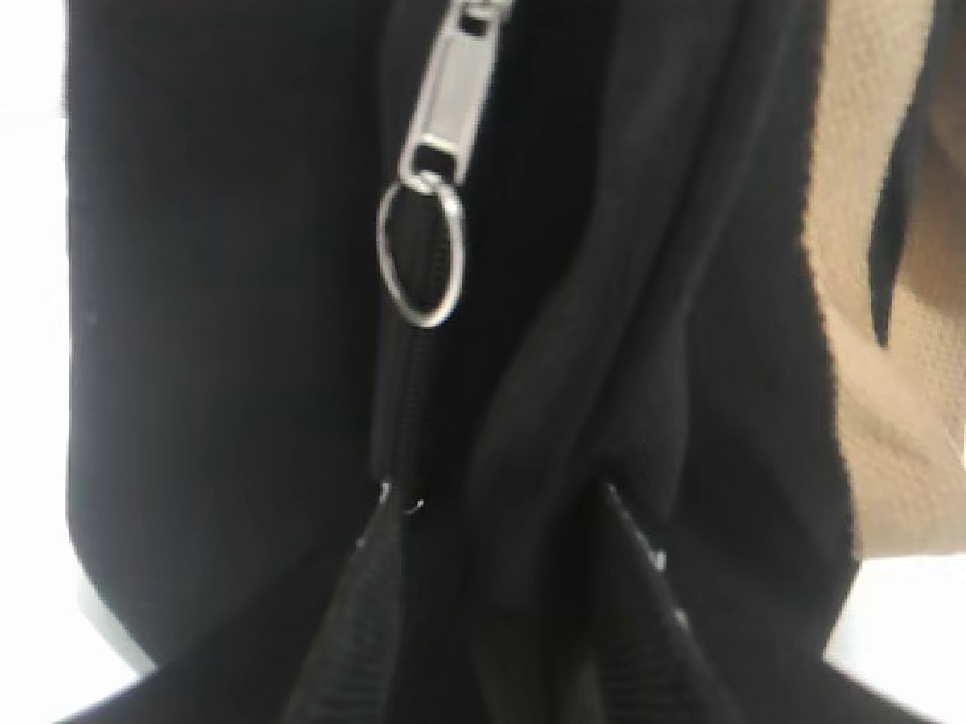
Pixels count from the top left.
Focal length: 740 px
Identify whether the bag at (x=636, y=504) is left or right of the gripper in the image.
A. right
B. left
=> A
